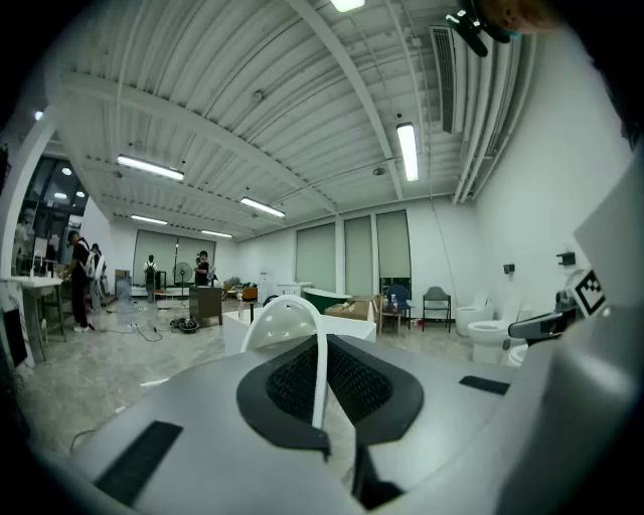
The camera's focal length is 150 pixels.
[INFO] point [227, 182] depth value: 2774 millimeters.
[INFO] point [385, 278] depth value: 3514 millimeters.
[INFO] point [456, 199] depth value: 2415 millimeters.
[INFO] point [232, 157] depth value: 2078 millimeters.
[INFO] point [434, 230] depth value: 2870 millimeters.
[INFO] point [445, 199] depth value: 2748 millimeters.
